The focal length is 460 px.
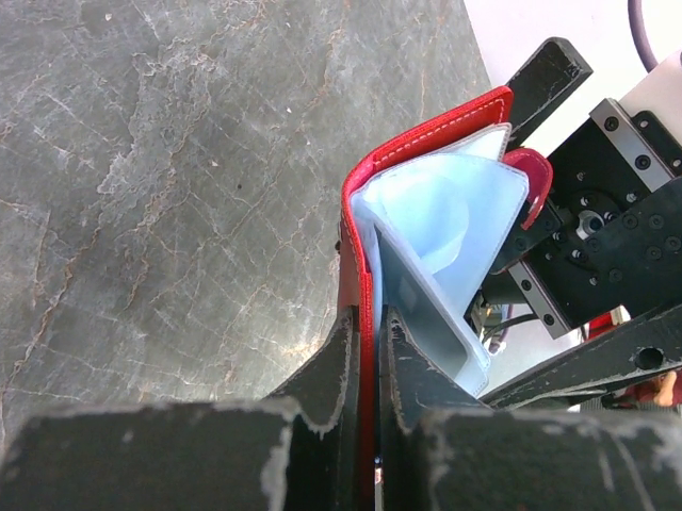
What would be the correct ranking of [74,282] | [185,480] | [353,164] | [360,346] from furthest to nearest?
1. [353,164]
2. [74,282]
3. [360,346]
4. [185,480]

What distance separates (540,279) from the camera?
0.715 ft

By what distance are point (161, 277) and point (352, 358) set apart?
5.63 inches

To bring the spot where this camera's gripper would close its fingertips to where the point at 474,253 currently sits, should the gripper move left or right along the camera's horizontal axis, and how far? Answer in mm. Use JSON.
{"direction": "right", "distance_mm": 35}

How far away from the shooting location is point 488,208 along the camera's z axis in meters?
0.150

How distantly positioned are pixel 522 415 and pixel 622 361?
15.5 centimetres

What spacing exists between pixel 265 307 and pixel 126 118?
11.6cm

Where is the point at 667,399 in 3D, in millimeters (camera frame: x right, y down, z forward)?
(2299, 1018, 3039)

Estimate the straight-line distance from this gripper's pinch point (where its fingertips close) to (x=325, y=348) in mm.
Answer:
45

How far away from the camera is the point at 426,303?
0.130 m

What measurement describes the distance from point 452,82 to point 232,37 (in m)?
0.315

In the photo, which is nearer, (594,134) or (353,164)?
(594,134)

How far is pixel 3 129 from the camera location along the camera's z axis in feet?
0.566

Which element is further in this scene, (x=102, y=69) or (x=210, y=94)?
(x=210, y=94)

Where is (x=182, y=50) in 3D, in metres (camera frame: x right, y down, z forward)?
(-0.078, -0.101, 0.234)

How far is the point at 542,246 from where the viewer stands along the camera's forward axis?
0.214 m

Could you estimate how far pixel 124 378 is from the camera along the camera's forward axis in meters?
0.198

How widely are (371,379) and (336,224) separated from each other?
0.759ft

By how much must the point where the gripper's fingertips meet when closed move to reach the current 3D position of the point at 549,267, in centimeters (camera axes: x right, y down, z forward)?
(9.0, -1.3, 6.5)

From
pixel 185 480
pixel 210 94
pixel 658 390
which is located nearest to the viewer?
pixel 185 480

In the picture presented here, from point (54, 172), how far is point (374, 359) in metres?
0.154

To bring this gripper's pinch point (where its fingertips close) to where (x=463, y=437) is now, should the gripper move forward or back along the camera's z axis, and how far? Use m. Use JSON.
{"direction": "back", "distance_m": 0.117}

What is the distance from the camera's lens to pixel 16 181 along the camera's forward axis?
17.4 cm

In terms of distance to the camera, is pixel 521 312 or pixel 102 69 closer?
pixel 102 69

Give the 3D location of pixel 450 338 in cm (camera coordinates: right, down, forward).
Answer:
(3.1, 2.3, 12.9)

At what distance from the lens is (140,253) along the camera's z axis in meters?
0.208

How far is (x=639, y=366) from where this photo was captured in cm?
15.6
